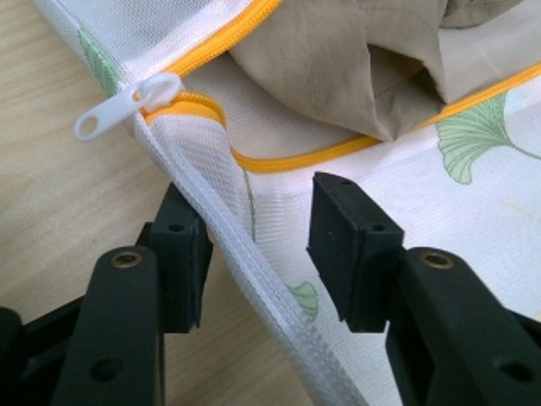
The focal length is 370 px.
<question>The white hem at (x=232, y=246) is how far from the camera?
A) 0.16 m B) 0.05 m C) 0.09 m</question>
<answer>C)</answer>
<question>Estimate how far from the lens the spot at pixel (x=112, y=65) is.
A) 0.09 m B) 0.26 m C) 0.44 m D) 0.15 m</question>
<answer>A)</answer>
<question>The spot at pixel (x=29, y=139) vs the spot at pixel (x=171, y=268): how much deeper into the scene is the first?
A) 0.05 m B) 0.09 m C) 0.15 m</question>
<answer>A)</answer>
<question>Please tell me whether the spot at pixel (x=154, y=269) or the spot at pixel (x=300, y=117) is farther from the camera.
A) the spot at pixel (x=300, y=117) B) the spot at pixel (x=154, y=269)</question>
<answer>A)</answer>
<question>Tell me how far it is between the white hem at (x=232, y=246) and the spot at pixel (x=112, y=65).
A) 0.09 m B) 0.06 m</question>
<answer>B)</answer>
